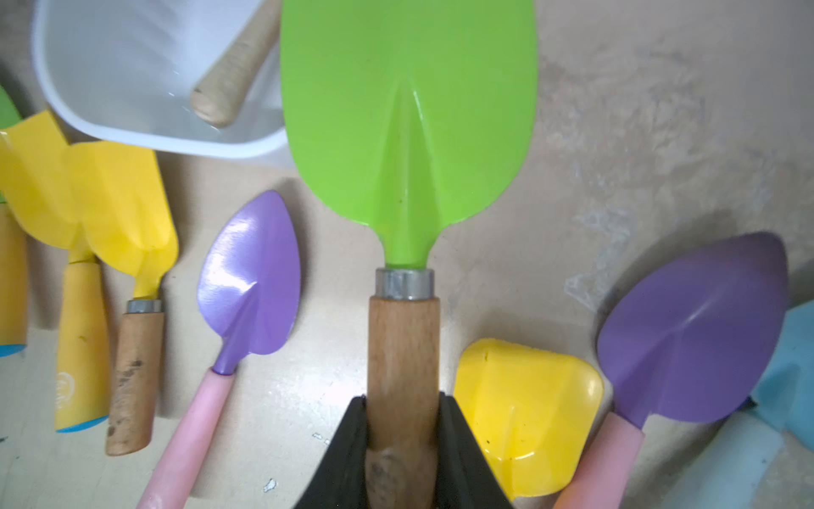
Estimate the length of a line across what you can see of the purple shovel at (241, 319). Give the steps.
Physical span ≈ 17.1 cm
Opposite edges: (202, 464), (276, 193)
Span in pixels = √((276 − 202)² + (464 − 193)²) = 281 px
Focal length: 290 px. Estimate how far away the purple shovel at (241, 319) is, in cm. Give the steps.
Depth = focal length × physical span / span in pixels = 290 × 17.1 / 281 = 17.6 cm
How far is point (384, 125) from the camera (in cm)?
8.8
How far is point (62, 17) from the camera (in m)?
0.14
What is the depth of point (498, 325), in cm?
17.7
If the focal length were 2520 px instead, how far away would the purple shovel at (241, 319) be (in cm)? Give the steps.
Depth = focal length × physical span / span in pixels = 2520 × 17.1 / 281 = 153.4 cm
